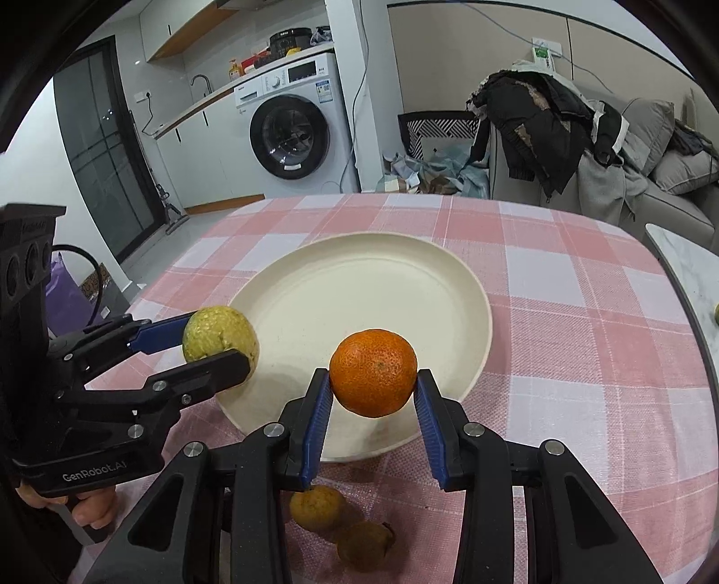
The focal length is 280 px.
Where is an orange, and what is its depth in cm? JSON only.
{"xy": [373, 365], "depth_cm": 11.0}
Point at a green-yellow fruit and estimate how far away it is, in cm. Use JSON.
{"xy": [215, 329], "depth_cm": 12.8}
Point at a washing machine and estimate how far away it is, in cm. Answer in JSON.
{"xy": [290, 110], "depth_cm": 104.8}
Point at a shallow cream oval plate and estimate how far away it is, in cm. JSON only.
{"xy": [338, 286], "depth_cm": 22.5}
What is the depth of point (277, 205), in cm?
40.4
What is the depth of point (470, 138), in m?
1.282
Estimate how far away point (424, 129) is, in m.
1.327
